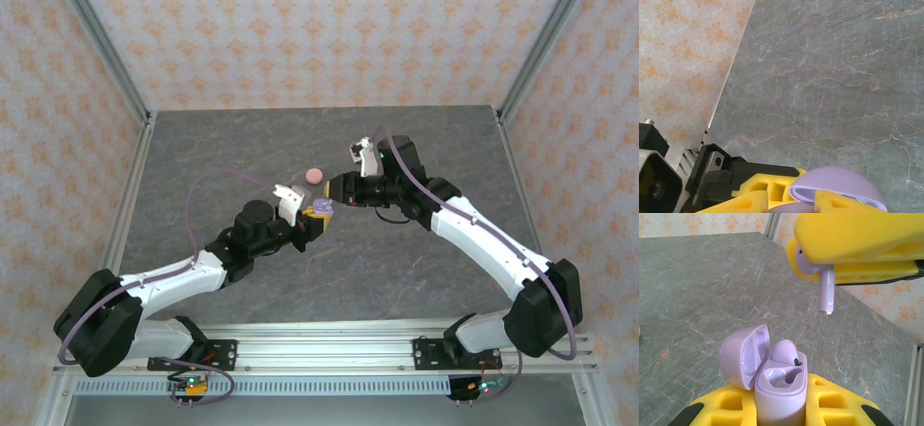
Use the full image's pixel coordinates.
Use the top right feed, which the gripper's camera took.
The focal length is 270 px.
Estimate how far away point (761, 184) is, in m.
0.157
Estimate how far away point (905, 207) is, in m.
0.291
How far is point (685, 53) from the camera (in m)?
0.665
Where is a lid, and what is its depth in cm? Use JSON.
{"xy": [839, 184], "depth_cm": 12.6}
